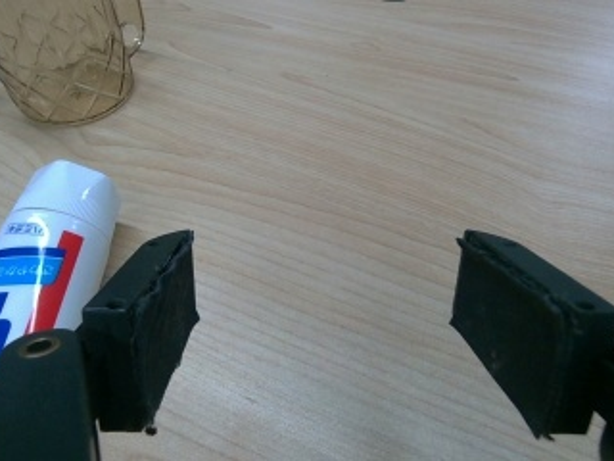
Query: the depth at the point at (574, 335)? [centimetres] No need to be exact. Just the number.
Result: 7
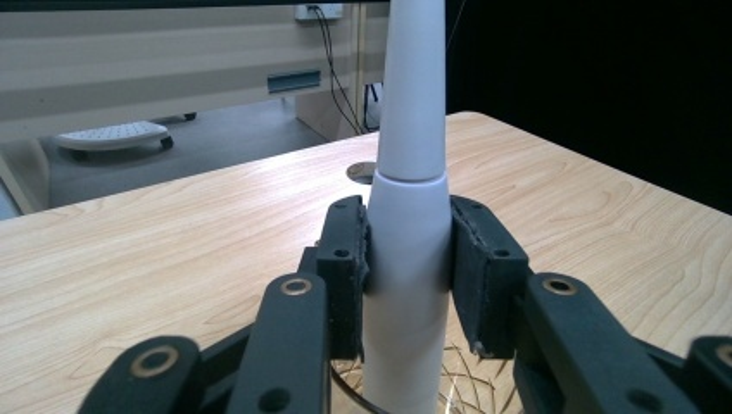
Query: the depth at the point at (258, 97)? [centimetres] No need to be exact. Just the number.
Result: 132
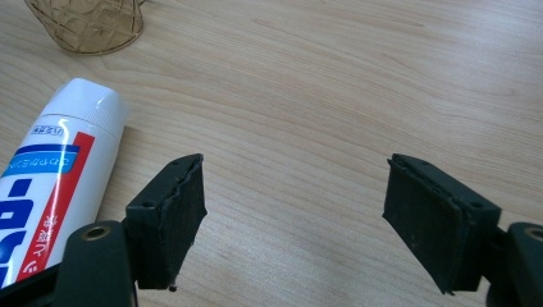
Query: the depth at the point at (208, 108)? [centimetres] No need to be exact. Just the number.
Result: 19
